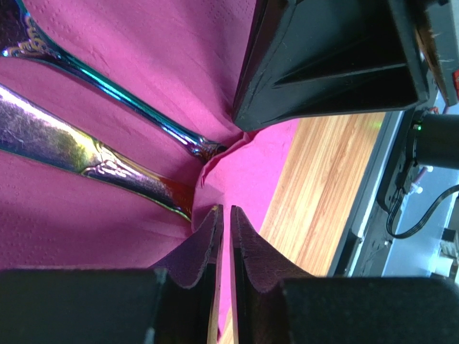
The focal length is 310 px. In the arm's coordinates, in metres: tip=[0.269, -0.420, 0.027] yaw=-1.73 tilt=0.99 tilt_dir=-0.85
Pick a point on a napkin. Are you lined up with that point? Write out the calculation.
Napkin: at (61, 222)
Where the gripper would land if lowered straight down: (206, 208)
Error right in the image ≈ -0.069 m
Error up in the image ≈ 0.008 m, ignoring height (the point only appears below the landing spot because of the viewpoint)
Image right, in the arm's axes = (cos(yaw), sin(yaw)) = (cos(-1.73), sin(-1.73)) = (-0.159, -0.987)
Image up, in the arm's axes = (-sin(yaw), cos(yaw)) = (0.987, -0.159)
Move = error right × image right + error up × image up = -0.069 × (-0.159, -0.987) + 0.008 × (0.987, -0.159) = (0.019, 0.067) m
Target = tip + move = (0.269, -0.420) + (0.019, 0.067) = (0.288, -0.353) m
Length of the move = √(0.019² + 0.067²) = 0.070 m
Lined up (within 0.02 m)? 0.070 ≥ 0.02, so no
